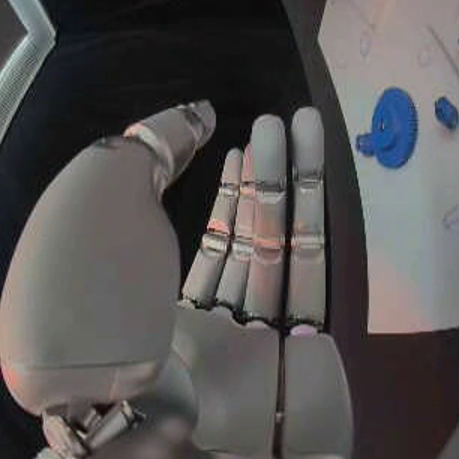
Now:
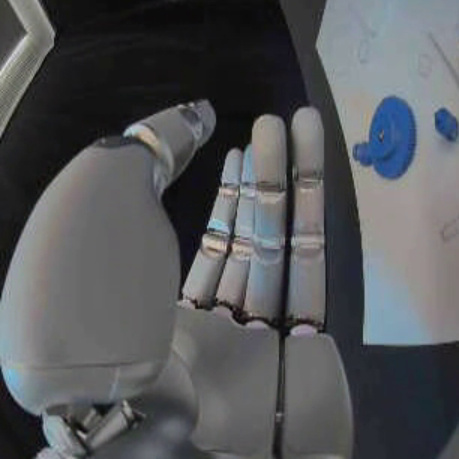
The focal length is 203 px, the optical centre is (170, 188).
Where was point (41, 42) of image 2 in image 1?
[41, 43]
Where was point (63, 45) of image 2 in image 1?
[64, 45]
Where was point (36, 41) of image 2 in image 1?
[37, 41]
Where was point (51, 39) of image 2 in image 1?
[52, 39]
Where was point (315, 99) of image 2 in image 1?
[317, 95]
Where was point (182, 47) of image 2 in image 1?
[182, 45]
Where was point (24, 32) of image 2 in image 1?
[25, 32]
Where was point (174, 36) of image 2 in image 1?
[175, 34]
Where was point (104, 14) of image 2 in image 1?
[104, 13]
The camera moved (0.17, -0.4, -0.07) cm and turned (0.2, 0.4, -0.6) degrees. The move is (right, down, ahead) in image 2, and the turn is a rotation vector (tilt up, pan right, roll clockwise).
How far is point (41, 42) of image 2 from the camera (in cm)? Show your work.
Same point in image 1: (41, 43)
Lens distortion: too large to triangulate
Depth ≈ 111.6 cm
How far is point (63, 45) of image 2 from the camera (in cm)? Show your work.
Same point in image 1: (64, 45)
Lens distortion: too large to triangulate
Depth ≈ 112.0 cm
